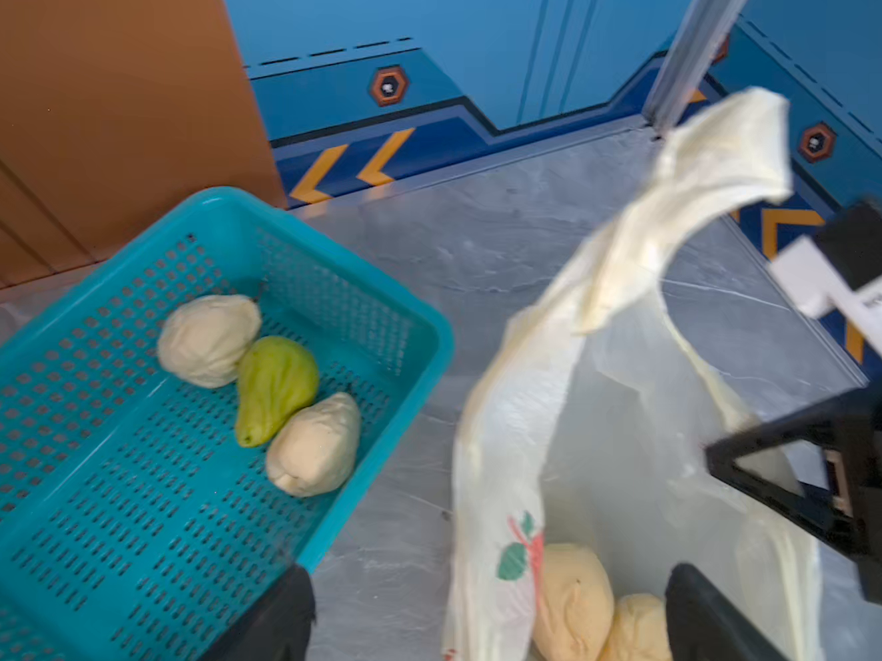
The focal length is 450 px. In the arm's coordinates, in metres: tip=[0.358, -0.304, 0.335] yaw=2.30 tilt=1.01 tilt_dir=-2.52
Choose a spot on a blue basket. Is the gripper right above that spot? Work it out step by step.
Blue basket: pixel (38, 470)
Spot straight below the gripper: (455, 600)
Offset right in the picture ≈ -0.304 m
Offset up in the picture ≈ 0.087 m
Picture right, in the arm's axes = (cos(yaw), sin(yaw)) = (cos(2.30), sin(2.30)) = (-0.666, 0.746)
Picture up, in the arm's axes = (-sin(yaw), cos(yaw)) = (-0.746, -0.666)
Move = offset right × picture right + offset up × picture up = -0.304 × (-0.666, 0.746) + 0.087 × (-0.746, -0.666) = (0.138, -0.285) m
Goal = tip + move = (0.358, -0.304) + (0.138, -0.285) = (0.496, -0.589) m
Distance to move = √(0.138² + (-0.285)²) = 0.317 m
Lined up (within 0.02 m)? 0.317 ≥ 0.02, so no
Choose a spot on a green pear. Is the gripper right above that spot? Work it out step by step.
Green pear: pixel (273, 387)
Spot straight below the gripper: (455, 600)
Offset right in the picture ≈ -0.138 m
Offset up in the picture ≈ 0.147 m
Picture right, in the arm's axes = (cos(yaw), sin(yaw)) = (cos(2.30), sin(2.30)) = (-0.666, 0.746)
Picture up, in the arm's axes = (-sin(yaw), cos(yaw)) = (-0.746, -0.666)
Move = offset right × picture right + offset up × picture up = -0.138 × (-0.666, 0.746) + 0.147 × (-0.746, -0.666) = (-0.018, -0.201) m
Goal = tip + move = (0.358, -0.304) + (-0.018, -0.201) = (0.340, -0.505) m
Distance to move = √((-0.018)² + (-0.201)²) = 0.202 m
Lined up (within 0.02 m)? 0.202 ≥ 0.02, so no
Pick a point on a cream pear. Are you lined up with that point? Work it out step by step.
Cream pear: pixel (210, 340)
Spot straight below the gripper: (455, 600)
Offset right in the picture ≈ -0.194 m
Offset up in the picture ≈ 0.181 m
Picture right, in the arm's axes = (cos(yaw), sin(yaw)) = (cos(2.30), sin(2.30)) = (-0.666, 0.746)
Picture up, in the arm's axes = (-sin(yaw), cos(yaw)) = (-0.746, -0.666)
Move = offset right × picture right + offset up × picture up = -0.194 × (-0.666, 0.746) + 0.181 × (-0.746, -0.666) = (-0.006, -0.265) m
Goal = tip + move = (0.358, -0.304) + (-0.006, -0.265) = (0.352, -0.569) m
Distance to move = √((-0.006)² + (-0.265)²) = 0.265 m
Lined up (within 0.02 m)? 0.265 ≥ 0.02, so no
